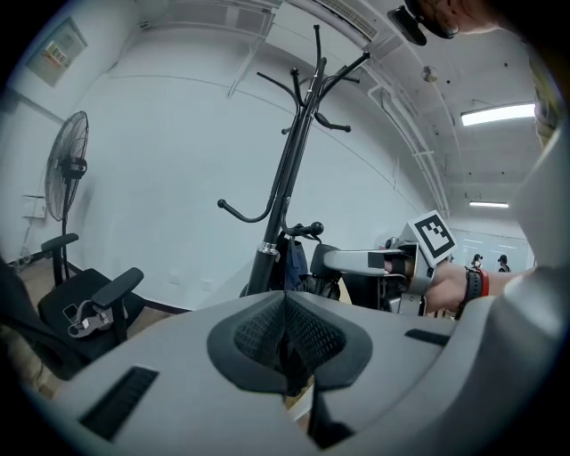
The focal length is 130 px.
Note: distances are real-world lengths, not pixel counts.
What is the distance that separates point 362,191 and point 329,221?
710 millimetres

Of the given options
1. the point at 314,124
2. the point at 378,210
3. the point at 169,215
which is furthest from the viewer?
the point at 378,210

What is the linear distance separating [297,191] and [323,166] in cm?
45.0

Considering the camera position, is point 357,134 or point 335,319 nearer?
point 335,319

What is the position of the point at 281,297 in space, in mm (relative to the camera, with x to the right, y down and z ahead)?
(-3, 57, 100)

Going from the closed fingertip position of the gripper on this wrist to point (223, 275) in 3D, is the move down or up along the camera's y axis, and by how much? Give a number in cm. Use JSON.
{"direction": "down", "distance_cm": 37.7}

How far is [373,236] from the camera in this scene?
1.830 m

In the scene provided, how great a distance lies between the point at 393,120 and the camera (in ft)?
4.330

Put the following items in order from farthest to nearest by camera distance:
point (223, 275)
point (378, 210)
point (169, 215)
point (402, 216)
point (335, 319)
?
point (402, 216)
point (378, 210)
point (223, 275)
point (169, 215)
point (335, 319)

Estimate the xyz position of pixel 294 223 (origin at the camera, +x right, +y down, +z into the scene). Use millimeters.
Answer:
(86, -30, 1306)

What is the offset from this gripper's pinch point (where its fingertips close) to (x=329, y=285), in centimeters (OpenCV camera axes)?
(5.5, 3.3, 7.2)

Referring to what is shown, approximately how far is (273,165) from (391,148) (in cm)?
232.1

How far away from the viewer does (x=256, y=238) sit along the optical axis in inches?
45.86

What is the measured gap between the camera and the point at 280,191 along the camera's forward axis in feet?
1.027

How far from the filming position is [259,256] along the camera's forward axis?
30.9 centimetres

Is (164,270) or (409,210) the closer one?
(164,270)

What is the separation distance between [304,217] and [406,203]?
2485 millimetres

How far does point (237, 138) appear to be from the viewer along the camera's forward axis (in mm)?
1012

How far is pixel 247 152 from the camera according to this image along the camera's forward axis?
106.0cm

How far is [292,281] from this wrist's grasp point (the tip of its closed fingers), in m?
0.261

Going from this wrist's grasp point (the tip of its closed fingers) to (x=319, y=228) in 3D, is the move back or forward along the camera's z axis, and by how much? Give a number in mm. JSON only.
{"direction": "forward", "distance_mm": 107}

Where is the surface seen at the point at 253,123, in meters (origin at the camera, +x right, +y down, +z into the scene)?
(-0.294, -0.944, 1.046)

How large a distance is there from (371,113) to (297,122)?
2501 millimetres

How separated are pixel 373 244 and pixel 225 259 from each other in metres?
2.015

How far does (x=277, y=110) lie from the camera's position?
1.114 m

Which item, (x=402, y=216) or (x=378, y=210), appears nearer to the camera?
(x=378, y=210)

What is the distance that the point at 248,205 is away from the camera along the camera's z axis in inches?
43.91
